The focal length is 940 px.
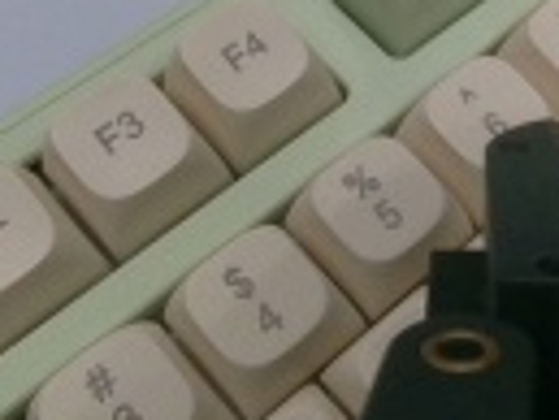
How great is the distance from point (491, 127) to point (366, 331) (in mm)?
31

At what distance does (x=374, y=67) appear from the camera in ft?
0.439

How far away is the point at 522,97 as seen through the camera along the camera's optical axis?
12.1 cm

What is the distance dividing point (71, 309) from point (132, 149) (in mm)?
21

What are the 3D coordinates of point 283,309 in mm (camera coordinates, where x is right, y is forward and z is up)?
(1, 113, -12)

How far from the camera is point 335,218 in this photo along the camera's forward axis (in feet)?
0.381

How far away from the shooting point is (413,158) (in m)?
0.119

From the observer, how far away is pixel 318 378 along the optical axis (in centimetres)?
11.4

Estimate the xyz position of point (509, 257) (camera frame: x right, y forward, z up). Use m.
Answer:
(0.019, 0.075, -0.004)

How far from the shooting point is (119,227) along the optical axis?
0.398 ft

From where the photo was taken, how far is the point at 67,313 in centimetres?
12.1

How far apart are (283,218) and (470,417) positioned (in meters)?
0.067

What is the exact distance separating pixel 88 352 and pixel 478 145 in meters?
0.053

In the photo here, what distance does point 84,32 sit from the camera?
0.593 ft

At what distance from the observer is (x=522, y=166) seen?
0.284 feet

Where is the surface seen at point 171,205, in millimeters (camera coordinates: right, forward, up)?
(-13, 124, 1)
